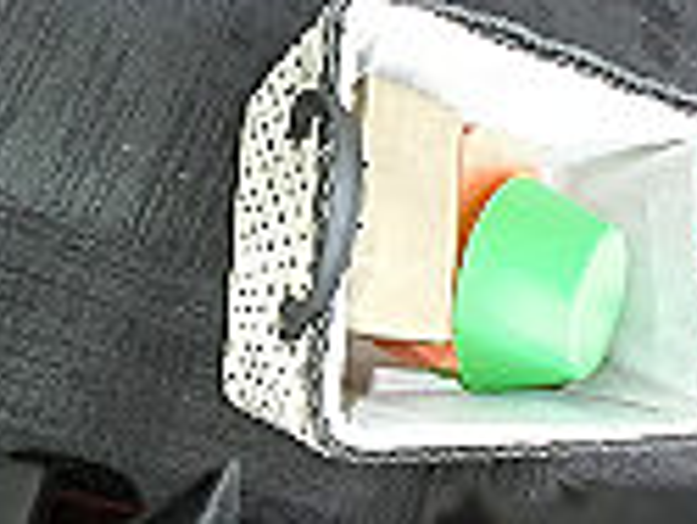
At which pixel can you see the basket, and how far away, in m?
(270, 264), 0.359 m

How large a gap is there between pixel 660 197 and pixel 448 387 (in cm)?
26.7

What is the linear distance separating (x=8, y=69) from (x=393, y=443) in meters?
0.390

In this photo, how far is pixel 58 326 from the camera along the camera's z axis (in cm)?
36.2

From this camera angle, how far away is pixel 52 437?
0.353 m

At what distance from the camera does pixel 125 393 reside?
15.00 inches

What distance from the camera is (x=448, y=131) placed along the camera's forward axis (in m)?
0.365

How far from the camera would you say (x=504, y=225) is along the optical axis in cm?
42.6

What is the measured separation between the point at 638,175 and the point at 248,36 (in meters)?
0.400

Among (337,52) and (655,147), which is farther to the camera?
(655,147)

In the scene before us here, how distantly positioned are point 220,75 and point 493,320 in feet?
1.046

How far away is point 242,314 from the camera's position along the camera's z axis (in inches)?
15.44

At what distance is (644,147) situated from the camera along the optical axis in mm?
517

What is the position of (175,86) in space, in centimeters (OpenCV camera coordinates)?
(-15.0, -15.3, 42.6)

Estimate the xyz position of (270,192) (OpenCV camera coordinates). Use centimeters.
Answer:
(-5.9, -5.2, 37.3)

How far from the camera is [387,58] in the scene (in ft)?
1.213

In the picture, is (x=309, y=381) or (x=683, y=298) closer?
(x=309, y=381)

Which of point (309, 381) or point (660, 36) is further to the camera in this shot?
point (660, 36)

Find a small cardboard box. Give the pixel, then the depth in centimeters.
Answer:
[404, 209], 33.8 centimeters
